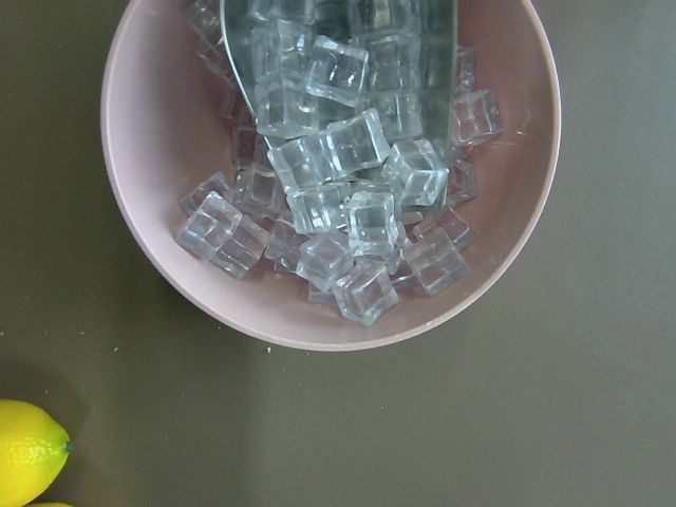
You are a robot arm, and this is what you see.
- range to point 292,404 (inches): 12.8
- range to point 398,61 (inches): 8.7
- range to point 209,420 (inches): 12.8
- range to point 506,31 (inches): 9.0
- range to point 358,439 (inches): 13.0
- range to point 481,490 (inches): 13.2
